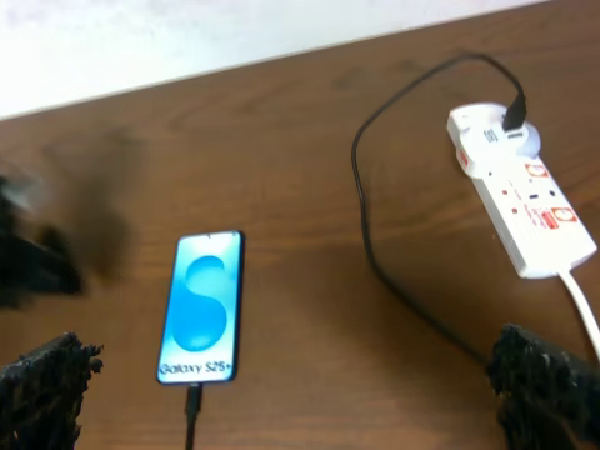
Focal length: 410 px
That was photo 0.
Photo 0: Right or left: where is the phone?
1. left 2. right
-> 1
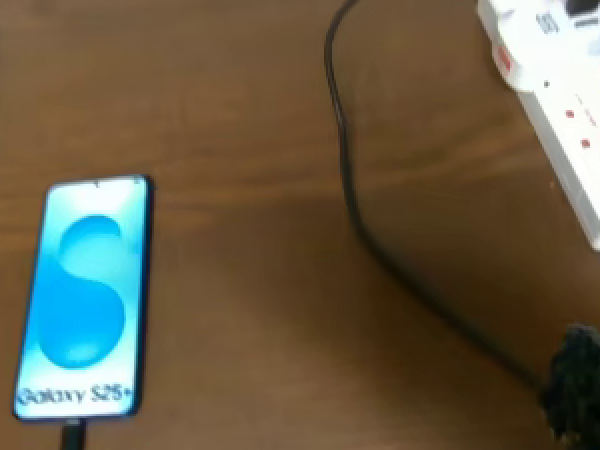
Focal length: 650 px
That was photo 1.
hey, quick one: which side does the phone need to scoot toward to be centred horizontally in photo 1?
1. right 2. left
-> 1
